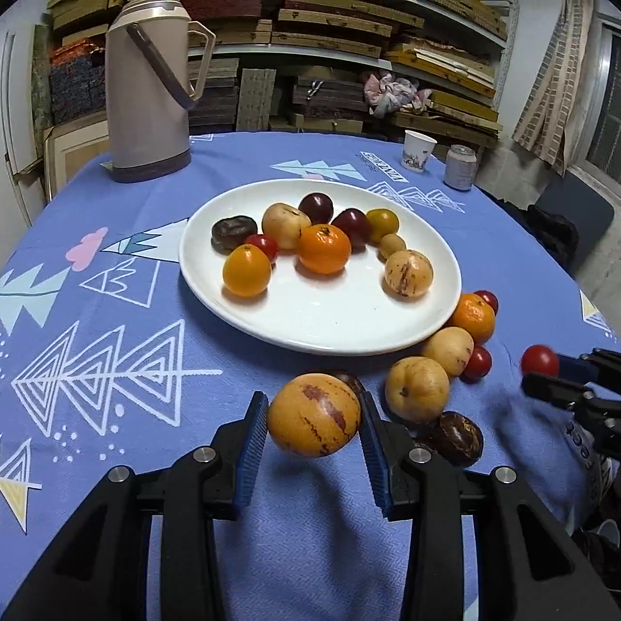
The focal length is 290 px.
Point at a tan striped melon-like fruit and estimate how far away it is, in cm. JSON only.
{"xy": [314, 414], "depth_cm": 10.3}
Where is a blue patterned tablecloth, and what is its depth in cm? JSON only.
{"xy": [96, 382], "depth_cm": 16.7}
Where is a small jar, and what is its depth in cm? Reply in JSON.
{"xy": [460, 166], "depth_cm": 48.2}
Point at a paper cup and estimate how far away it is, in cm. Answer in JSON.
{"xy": [417, 150], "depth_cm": 51.3}
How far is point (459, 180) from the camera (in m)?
0.50
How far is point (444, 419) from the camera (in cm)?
15.5
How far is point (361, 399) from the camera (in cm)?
11.3
